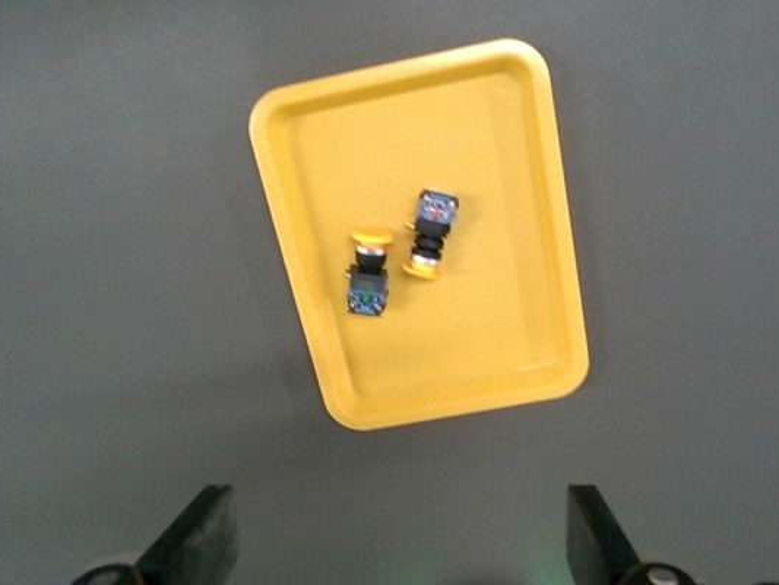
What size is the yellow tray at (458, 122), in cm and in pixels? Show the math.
Real size ≈ 33.2 cm
Edges: (390, 62), (464, 412)
Size in the image = √((464 - 390)² + (412 - 62)²) = 358 px
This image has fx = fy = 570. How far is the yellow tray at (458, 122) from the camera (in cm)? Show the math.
Depth = focal length × real size / size in the image = 570 × 33.2 / 358 = 52.9 cm
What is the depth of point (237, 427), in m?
0.613
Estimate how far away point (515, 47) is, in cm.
47.4
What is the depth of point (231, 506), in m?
0.152
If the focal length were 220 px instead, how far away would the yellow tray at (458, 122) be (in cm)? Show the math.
Depth = focal length × real size / size in the image = 220 × 33.2 / 358 = 20.4 cm
